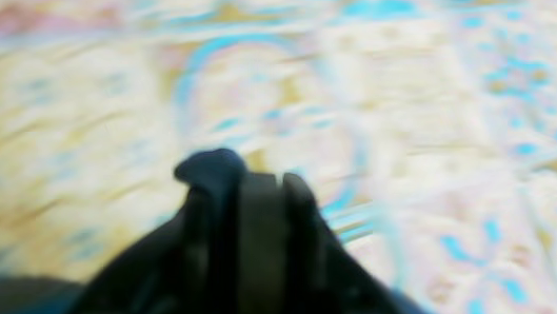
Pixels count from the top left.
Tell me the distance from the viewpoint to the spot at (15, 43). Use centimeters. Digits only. 20.4
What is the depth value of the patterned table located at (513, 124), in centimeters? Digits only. 32.6
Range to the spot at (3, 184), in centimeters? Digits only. 18.1
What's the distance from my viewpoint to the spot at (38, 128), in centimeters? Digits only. 19.5
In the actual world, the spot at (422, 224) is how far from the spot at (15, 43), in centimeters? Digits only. 18.3
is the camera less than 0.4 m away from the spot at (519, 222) Yes.
